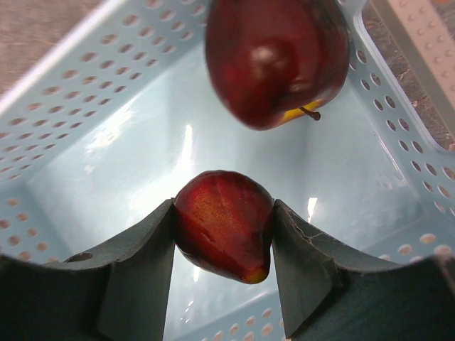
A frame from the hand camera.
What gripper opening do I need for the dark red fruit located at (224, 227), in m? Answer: around 0.04 meters
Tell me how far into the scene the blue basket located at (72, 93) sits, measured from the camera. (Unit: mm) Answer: around 164 millimeters
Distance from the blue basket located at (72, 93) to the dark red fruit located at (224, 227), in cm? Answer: around 13 centimeters
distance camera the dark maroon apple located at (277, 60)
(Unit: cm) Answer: around 13 centimeters
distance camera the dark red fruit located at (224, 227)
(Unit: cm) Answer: around 11 centimeters
